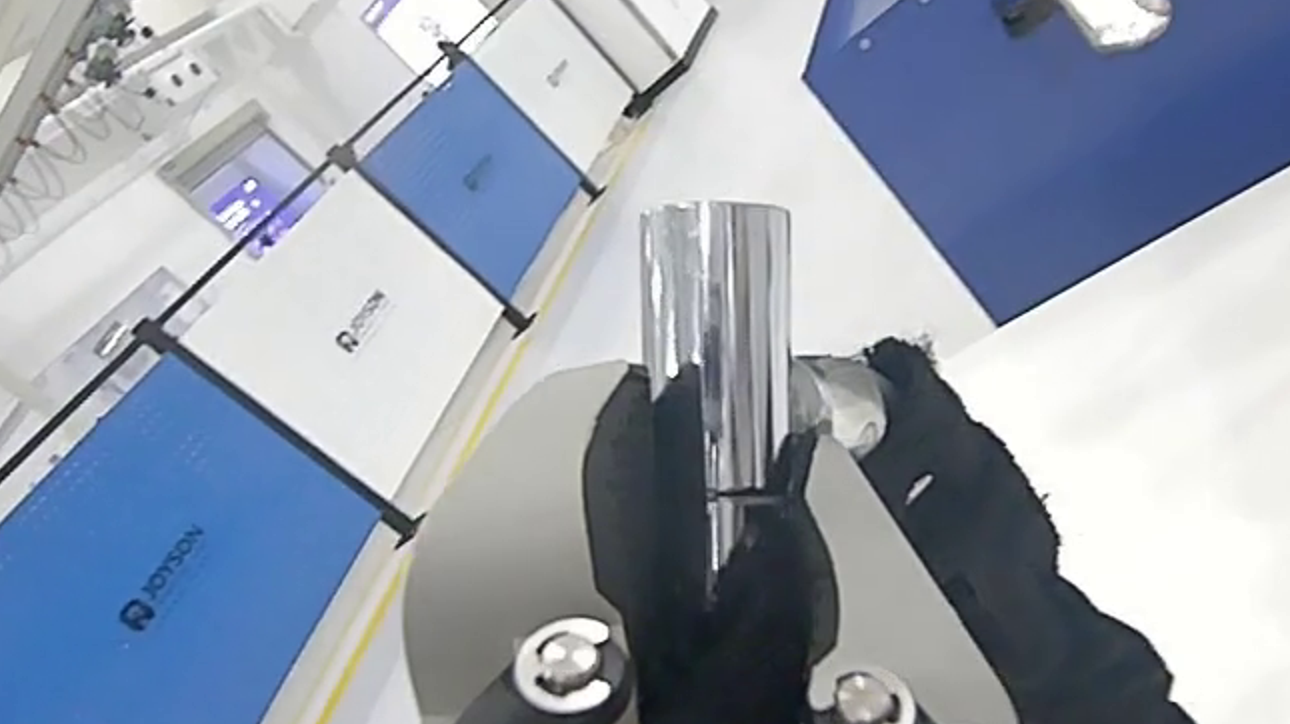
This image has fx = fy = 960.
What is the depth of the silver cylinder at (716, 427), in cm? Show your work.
Real size ≈ 4.7 cm
Opposite edges: (716, 203), (716, 575)
Apparent size = 575 − 203 = 372 px
Distance from the camera = focal length × real size / apparent size = 960 × 4.7 / 372 = 12.1 cm
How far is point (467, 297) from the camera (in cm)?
455.1
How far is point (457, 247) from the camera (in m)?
4.638
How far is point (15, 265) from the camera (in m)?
4.954
